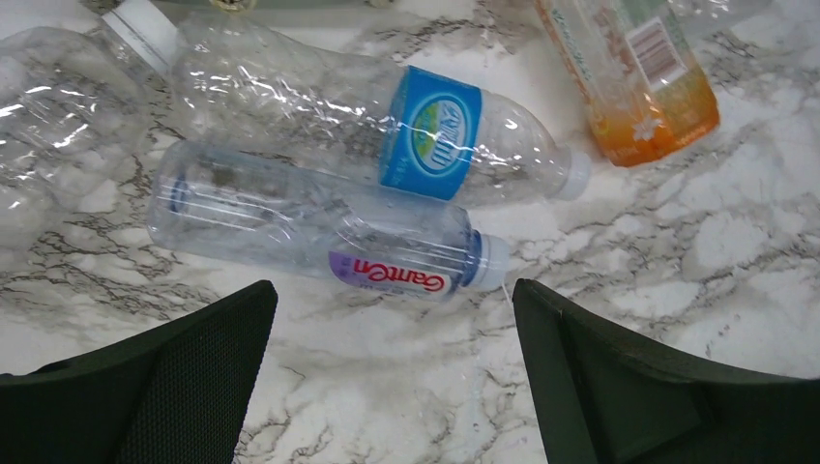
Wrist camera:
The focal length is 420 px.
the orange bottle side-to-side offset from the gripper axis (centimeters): right: 13.0
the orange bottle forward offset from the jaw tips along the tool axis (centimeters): 13.3
